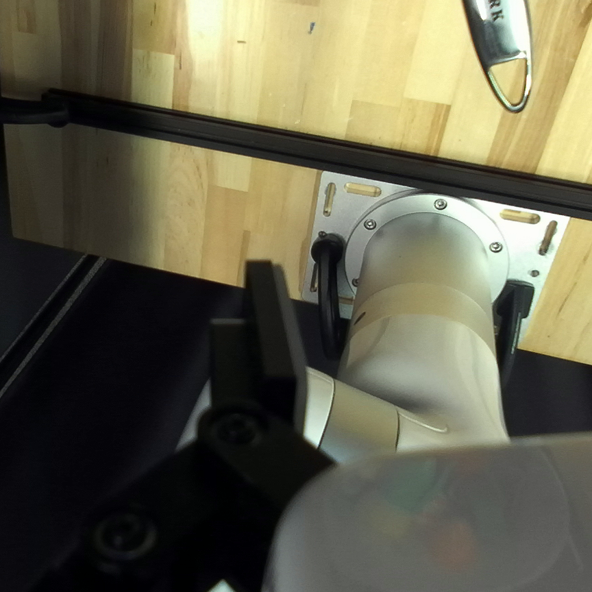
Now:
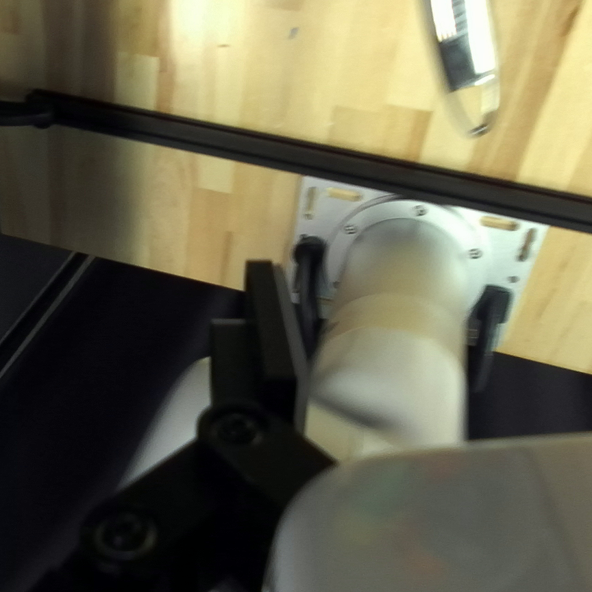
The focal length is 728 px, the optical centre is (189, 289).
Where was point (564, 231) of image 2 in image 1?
[585, 223]
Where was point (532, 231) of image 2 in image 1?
[553, 223]
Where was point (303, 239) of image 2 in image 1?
[322, 236]
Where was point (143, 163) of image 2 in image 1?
[159, 161]
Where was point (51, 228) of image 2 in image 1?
[64, 230]
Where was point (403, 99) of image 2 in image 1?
[422, 93]
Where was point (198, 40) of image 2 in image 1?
[215, 37]
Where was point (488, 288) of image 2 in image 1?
[510, 283]
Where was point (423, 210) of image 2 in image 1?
[443, 204]
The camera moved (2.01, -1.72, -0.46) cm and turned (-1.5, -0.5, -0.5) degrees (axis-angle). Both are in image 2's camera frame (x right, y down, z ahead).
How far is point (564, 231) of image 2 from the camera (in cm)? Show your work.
Match in image 1: (585, 223)
Lens distortion: small
With the camera's turn undone = (585, 223) rotated by (1.5, 0.5, 0.5) degrees = (595, 207)
Parallax in x = 595 - 564 = 31 px
Pixels from centre = 595 - 189 = 406 px
Depth = (focal length * move right - pixels from centre * move ahead) / parallax = (728 * 2.01 - 406 * (-0.46)) / 31 = (1463.28 - (-186.76)) / 31 = 1650.04 / 31 = 53.2 cm
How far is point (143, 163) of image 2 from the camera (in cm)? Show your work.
Match in image 1: (159, 161)
Lens distortion: small
With the camera's turn undone = (159, 161) rotated by (1.5, 0.5, 0.5) degrees = (166, 141)
Parallax in x = 166 - 143 = 23 px
Pixels from centre = 166 - 189 = -23 px
Depth = (focal length * move right - pixels from centre * move ahead) / parallax = (728 * 2.01 - (-23) * (-0.46)) / 23 = (1463.28 - 10.58) / 23 = 1452.7 / 23 = 63.2 cm
